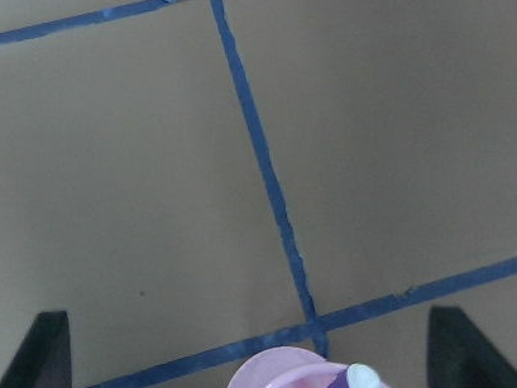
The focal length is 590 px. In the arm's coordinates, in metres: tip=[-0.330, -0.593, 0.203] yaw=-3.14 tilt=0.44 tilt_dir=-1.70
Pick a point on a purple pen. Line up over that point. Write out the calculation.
Purple pen: pixel (354, 386)
Spot straight below the gripper: (201, 315)
Offset right in the picture ≈ 0.060 m
Offset up in the picture ≈ -0.029 m
Picture right, in the arm's axes = (cos(yaw), sin(yaw)) = (cos(-3.14), sin(-3.14)) = (-1.000, -0.002)
Picture up, in the arm's axes = (-sin(yaw), cos(yaw)) = (0.002, -1.000)
Move = offset right × picture right + offset up × picture up = 0.060 × (-1.000, -0.002) + (-0.029) × (0.002, -1.000) = (-0.060, 0.029) m
Target = tip + move = (-0.330, -0.593) + (-0.060, 0.029) = (-0.390, -0.564) m
Length of the move = √((-0.060)² + 0.029²) = 0.067 m
Lined up to begin with (within 0.02 m)? 0.067 ≥ 0.02, so no
